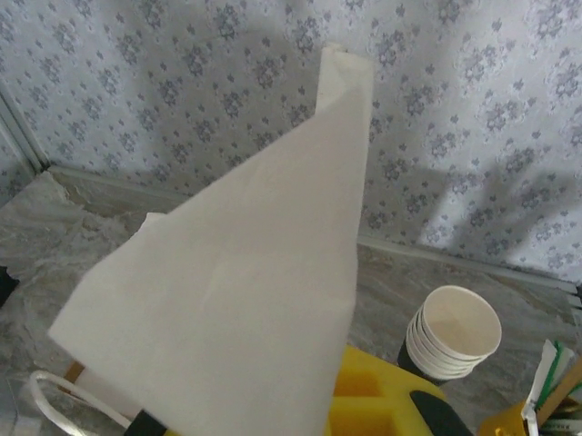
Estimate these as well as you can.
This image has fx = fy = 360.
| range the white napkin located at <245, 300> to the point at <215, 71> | 56.9 cm |
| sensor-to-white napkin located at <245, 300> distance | 6.3 cm |
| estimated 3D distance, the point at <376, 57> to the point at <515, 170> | 28.5 cm |
